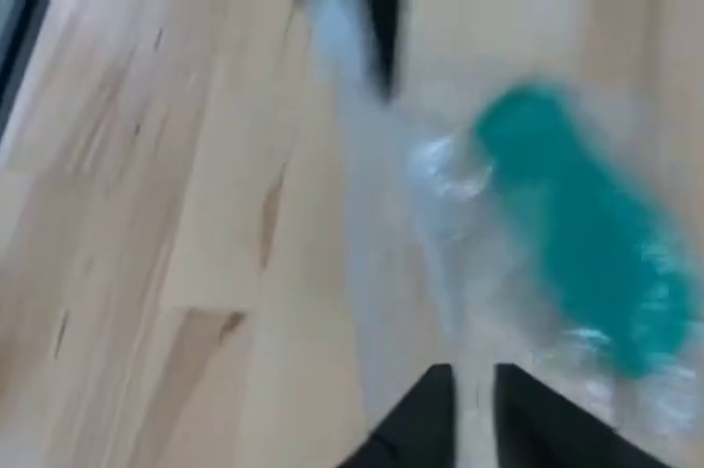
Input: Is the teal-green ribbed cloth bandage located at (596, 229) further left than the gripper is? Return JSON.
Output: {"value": false}
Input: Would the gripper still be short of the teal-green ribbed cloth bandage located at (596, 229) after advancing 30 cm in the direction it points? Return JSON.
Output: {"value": false}
